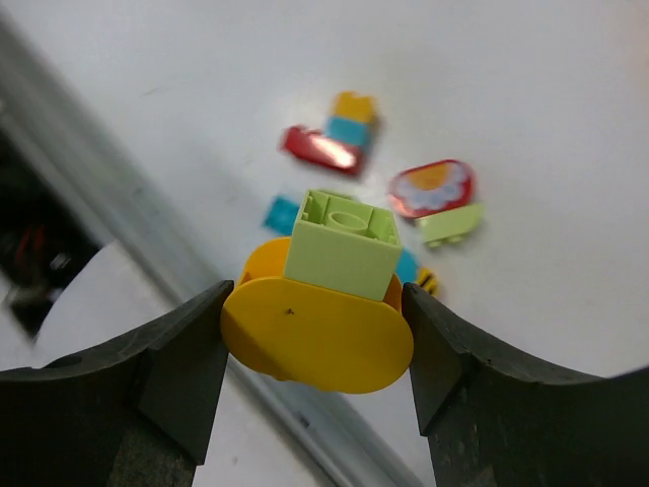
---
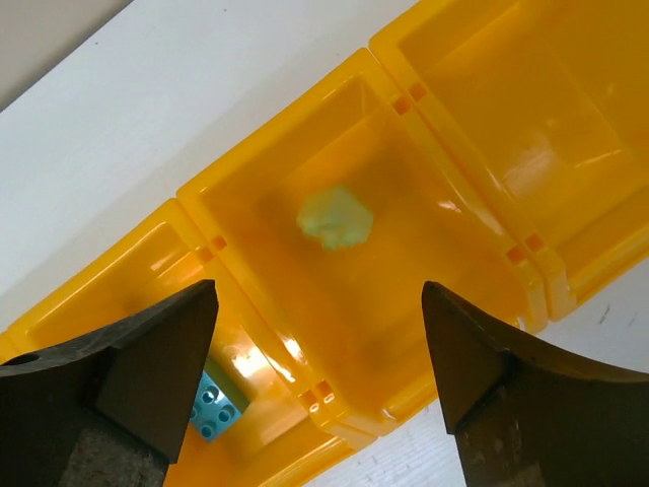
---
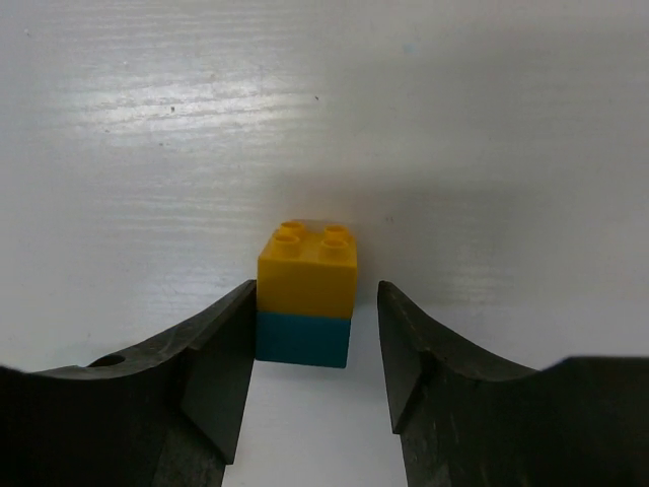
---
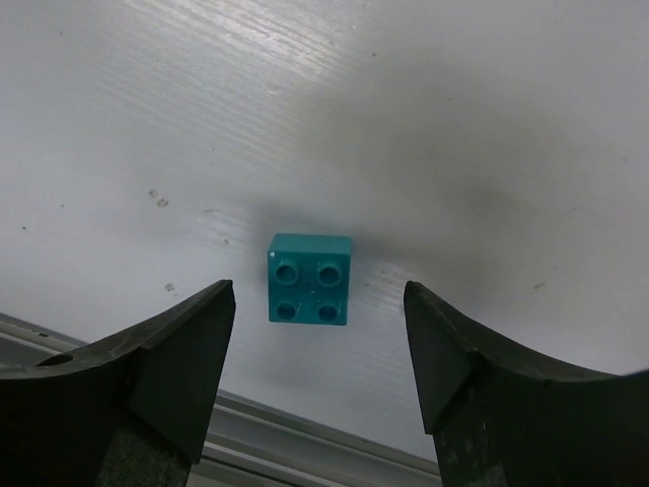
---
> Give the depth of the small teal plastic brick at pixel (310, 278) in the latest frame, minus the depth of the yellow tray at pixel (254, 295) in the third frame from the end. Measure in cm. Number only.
-4.8
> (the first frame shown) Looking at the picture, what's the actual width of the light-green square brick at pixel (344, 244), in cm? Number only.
3.1
